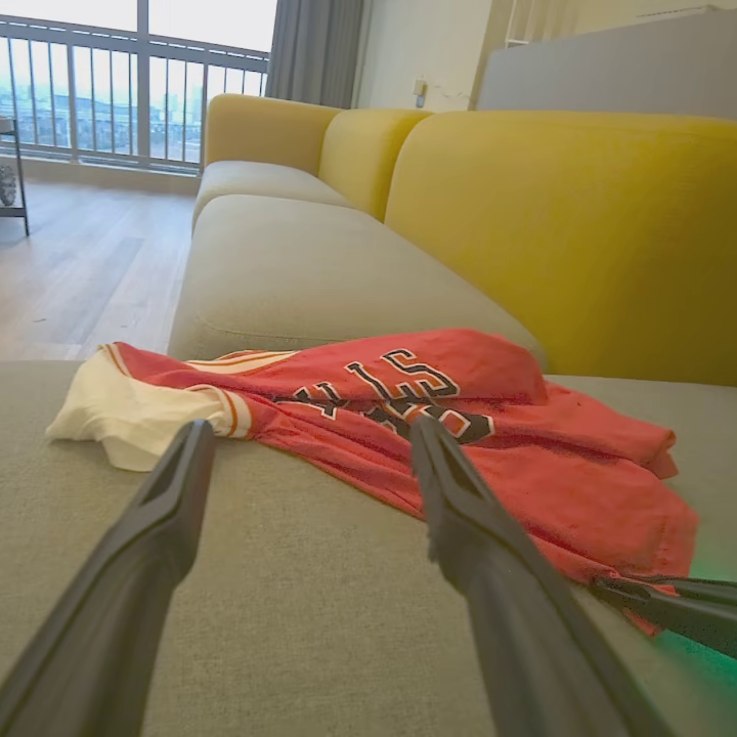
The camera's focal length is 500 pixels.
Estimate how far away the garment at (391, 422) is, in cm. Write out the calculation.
Physical span ≈ 41.2 cm
Edge pixels: (99, 349), (675, 493)
Span in pixels = √((675 − 99)² + (493 − 349)²) = 594 px
Distance from the camera = focal length × physical span / span in pixels = 500 × 41.2 / 594 = 34.7 cm
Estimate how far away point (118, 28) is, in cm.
325.6
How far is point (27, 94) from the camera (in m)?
3.327
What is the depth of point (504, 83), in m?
1.599
